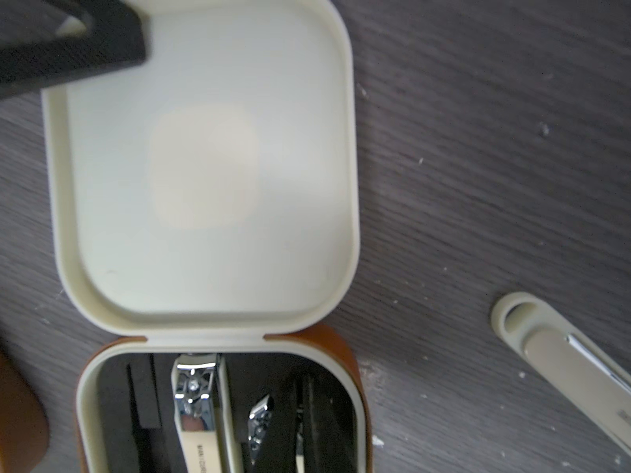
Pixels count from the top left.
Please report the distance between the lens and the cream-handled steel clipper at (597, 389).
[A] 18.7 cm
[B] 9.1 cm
[B]
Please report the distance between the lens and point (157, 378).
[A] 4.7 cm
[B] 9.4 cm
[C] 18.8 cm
[B]
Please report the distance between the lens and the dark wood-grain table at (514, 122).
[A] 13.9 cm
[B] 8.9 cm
[B]
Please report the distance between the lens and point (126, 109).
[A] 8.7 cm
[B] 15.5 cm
[A]
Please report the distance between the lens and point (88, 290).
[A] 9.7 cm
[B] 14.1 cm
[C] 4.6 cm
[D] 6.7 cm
[A]
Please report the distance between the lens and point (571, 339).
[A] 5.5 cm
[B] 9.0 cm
[B]
